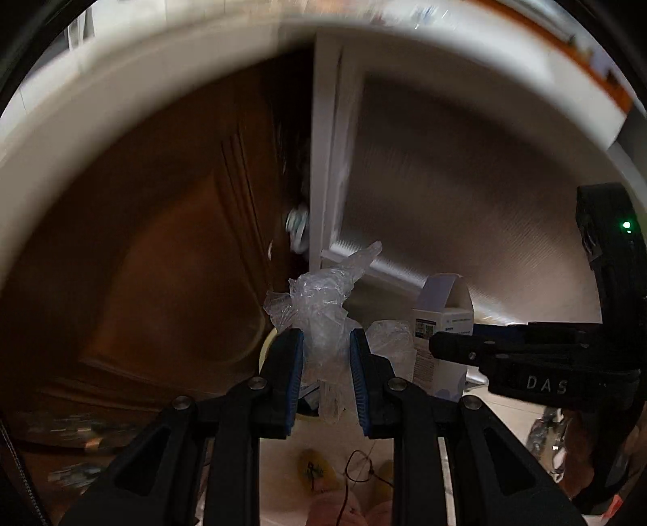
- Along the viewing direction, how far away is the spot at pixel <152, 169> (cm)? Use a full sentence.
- In camera coordinates, the spot at pixel <152, 169> has a depth of 11.4 cm.
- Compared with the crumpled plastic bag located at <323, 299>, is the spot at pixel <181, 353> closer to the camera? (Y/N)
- N
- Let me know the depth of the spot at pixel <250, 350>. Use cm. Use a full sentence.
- Along the camera's viewing axis, the spot at pixel <250, 350> is 44.6 cm out.
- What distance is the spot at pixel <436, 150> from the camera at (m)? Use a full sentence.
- The spot at pixel <436, 150> has a depth from the camera of 0.195 m.
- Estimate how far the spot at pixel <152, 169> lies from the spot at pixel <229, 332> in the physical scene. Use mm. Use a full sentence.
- The distance from the spot at pixel <229, 332> to the spot at pixel <152, 169> is 262 mm.
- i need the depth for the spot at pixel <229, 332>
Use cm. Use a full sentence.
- The distance from the camera to the spot at pixel <229, 332> is 33.0 cm.
